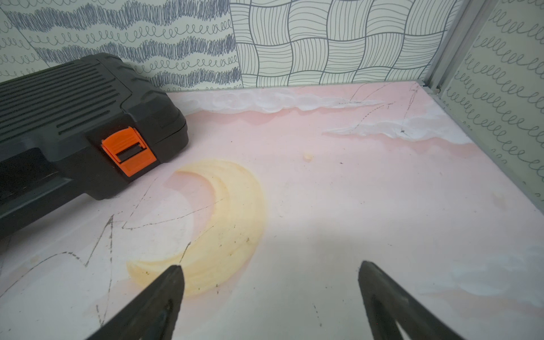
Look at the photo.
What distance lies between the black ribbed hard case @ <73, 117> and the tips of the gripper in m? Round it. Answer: Roughly 0.26 m.
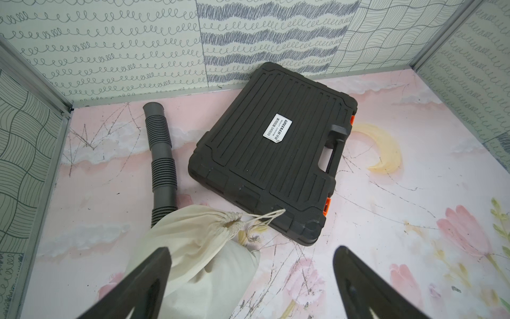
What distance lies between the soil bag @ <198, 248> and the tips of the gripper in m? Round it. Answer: Roughly 0.14 m.
